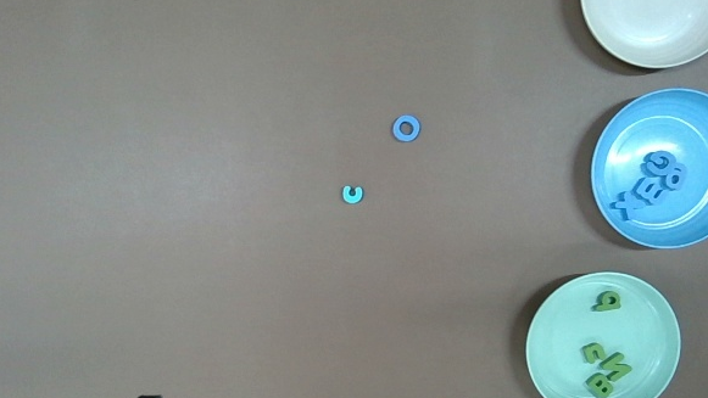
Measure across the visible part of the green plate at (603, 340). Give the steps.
Actual size ≈ 19.4 cm
Edges: (527, 346), (679, 346)
Size in pixels = 679 − 527 = 152 px
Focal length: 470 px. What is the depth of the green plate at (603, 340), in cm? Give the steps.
Depth = focal length × actual size / size in pixels = 470 × 19.4 / 152 = 60.0 cm
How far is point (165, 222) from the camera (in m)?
0.628
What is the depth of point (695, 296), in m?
0.621
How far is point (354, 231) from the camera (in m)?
0.623
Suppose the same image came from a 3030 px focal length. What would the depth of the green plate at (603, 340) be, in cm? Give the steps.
Depth = focal length × actual size / size in pixels = 3030 × 19.4 / 152 = 386.7 cm
